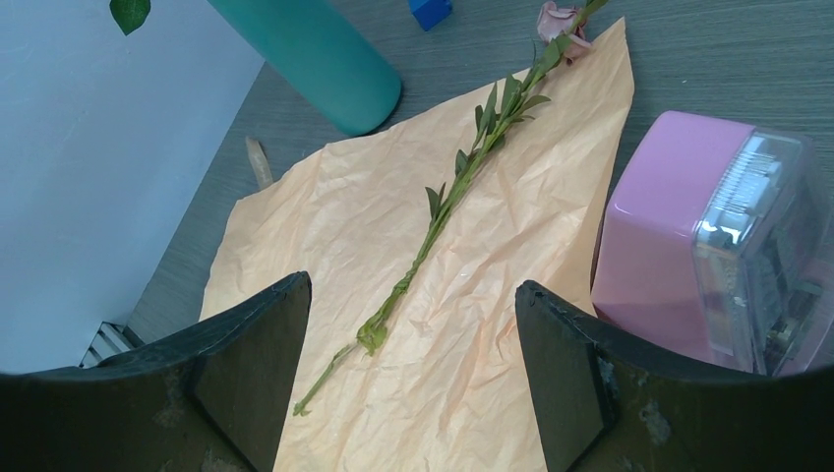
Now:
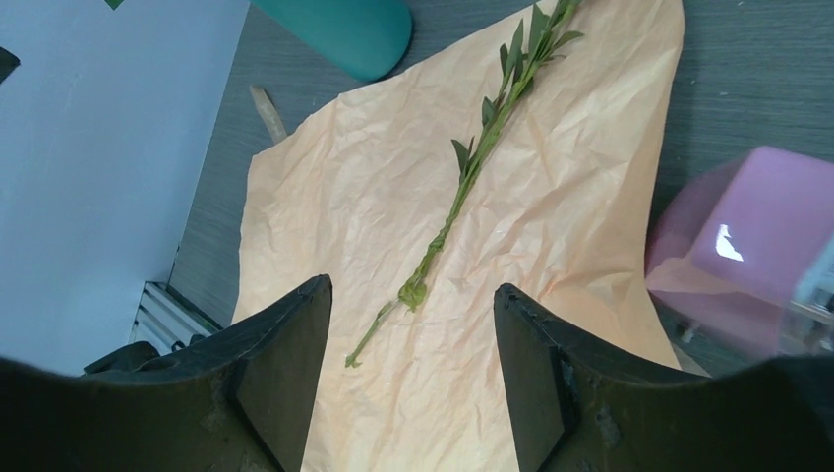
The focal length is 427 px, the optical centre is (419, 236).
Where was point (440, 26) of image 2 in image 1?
[426, 92]
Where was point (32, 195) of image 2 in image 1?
[7, 216]
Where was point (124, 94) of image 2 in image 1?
[125, 134]
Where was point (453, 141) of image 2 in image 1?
[427, 188]
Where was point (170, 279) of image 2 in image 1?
[129, 321]
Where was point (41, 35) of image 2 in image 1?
[60, 72]
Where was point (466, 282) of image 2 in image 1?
[427, 325]
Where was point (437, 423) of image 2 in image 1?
out of view
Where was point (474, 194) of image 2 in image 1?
[442, 238]
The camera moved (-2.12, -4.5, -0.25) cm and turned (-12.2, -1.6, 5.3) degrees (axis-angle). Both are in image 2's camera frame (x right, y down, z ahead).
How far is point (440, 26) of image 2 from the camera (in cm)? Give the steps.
In image 1: (426, 92)
Lens distortion: small
Corrected for the turn = (426, 92) rotated by (12.2, 1.6, -5.3) degrees = (420, -19)
Shift in y = -19 - 26 = -45 px
Pixels from centre = -19 - 236 = -255 px
Depth = (focal length · move down - pixels from centre · move ahead) / shift = (427 · (-4.5) - (-255) · (-0.25)) / (-45) = (-1921.5 - 63.75) / (-45) = -1985.25 / (-45) = 44.1 cm
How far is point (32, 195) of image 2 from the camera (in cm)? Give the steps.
In image 1: (7, 216)
Lens distortion: small
Corrected for the turn = (7, 216) rotated by (12.2, 1.6, -5.3) degrees = (16, 163)
Shift in y = 163 - 195 = -32 px
Pixels from centre = 163 - 236 = -73 px
Depth = (focal length · move down - pixels from centre · move ahead) / shift = (427 · (-4.5) - (-73) · (-0.25)) / (-32) = (-1921.5 - 18.25) / (-32) = -1939.75 / (-32) = 60.6 cm
